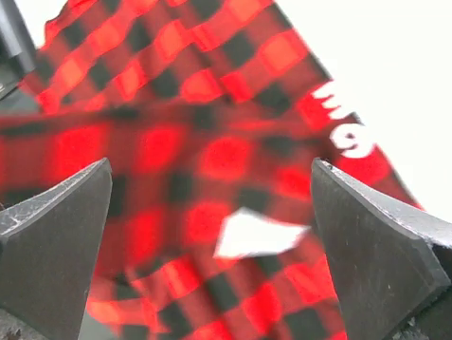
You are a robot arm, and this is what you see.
Prompt: What's the distance from the claw tips to the flannel shirt at 174,72? Tell me briefly.
Response: Measured from the fingertips, the flannel shirt at 174,72 is 0.338 meters away.

